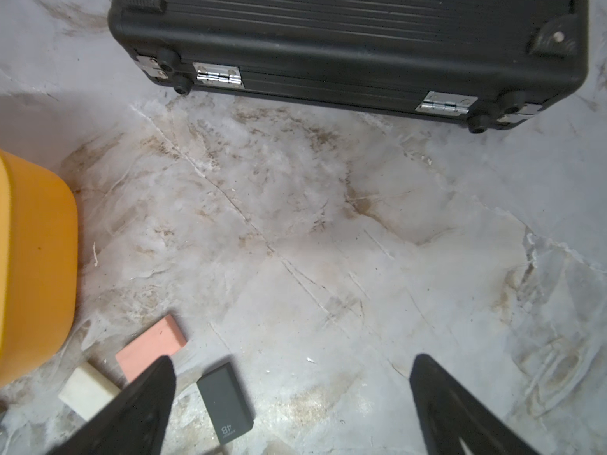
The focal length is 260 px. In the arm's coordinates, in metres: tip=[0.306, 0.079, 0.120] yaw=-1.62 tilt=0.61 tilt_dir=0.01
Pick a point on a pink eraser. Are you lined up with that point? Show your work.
Pink eraser: at (161, 340)
Spot straight below the gripper: (301, 313)
Gap right in the image ≈ -0.102 m
Gap up in the image ≈ -0.018 m
Image right, in the arm's axes = (cos(yaw), sin(yaw)) = (cos(-1.62), sin(-1.62)) = (-0.049, -0.999)
Image up, in the arm's axes = (-sin(yaw), cos(yaw)) = (0.999, -0.049)
Move = gap right * image right + gap up * image up = -0.102 * (-0.049, -0.999) + (-0.018) * (0.999, -0.049) = (-0.013, 0.103) m
New position = tip + move = (0.306, 0.079) + (-0.013, 0.103) = (0.293, 0.182) m
Length of the move = sqrt((-0.013)^2 + 0.103^2) = 0.104 m
Lined up (within 0.02 m)? 0.104 >= 0.02, so no
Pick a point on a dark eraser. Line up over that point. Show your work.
Dark eraser: at (223, 397)
Spot straight below the gripper: (301, 313)
Gap right in the image ≈ -0.054 m
Gap up in the image ≈ -0.053 m
Image right, in the arm's axes = (cos(yaw), sin(yaw)) = (cos(-1.62), sin(-1.62)) = (-0.049, -0.999)
Image up, in the arm's axes = (-sin(yaw), cos(yaw)) = (0.999, -0.049)
Move = gap right * image right + gap up * image up = -0.054 * (-0.049, -0.999) + (-0.053) * (0.999, -0.049) = (-0.050, 0.057) m
New position = tip + move = (0.306, 0.079) + (-0.050, 0.057) = (0.256, 0.136) m
Length of the move = sqrt((-0.050)^2 + 0.057^2) = 0.076 m
Lined up before moving (within 0.02 m)? 0.076 >= 0.02, so no
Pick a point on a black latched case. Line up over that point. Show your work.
Black latched case: at (472, 57)
Spot straight below the gripper: (301, 313)
Gap right in the image ≈ 0.101 m
Gap up in the image ≈ 0.149 m
Image right, in the arm's axes = (cos(yaw), sin(yaw)) = (cos(-1.62), sin(-1.62)) = (-0.049, -0.999)
Image up, in the arm's axes = (-sin(yaw), cos(yaw)) = (0.999, -0.049)
Move = gap right * image right + gap up * image up = 0.101 * (-0.049, -0.999) + 0.149 * (0.999, -0.049) = (0.144, -0.108) m
New position = tip + move = (0.306, 0.079) + (0.144, -0.108) = (0.450, -0.029) m
Length of the move = sqrt(0.144^2 + (-0.108)^2) = 0.180 m
Lined up before moving (within 0.02 m)? 0.180 >= 0.02, so no
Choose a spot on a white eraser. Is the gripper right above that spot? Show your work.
White eraser: at (88, 392)
Spot straight below the gripper: (301, 313)
Gap right in the image ≈ -0.153 m
Gap up in the image ≈ -0.052 m
Image right, in the arm's axes = (cos(yaw), sin(yaw)) = (cos(-1.62), sin(-1.62)) = (-0.049, -0.999)
Image up, in the arm's axes = (-sin(yaw), cos(yaw)) = (0.999, -0.049)
Move = gap right * image right + gap up * image up = -0.153 * (-0.049, -0.999) + (-0.052) * (0.999, -0.049) = (-0.044, 0.155) m
New position = tip + move = (0.306, 0.079) + (-0.044, 0.155) = (0.262, 0.234) m
Length of the move = sqrt((-0.044)^2 + 0.155^2) = 0.161 m
Lined up (within 0.02 m)? 0.161 >= 0.02, so no
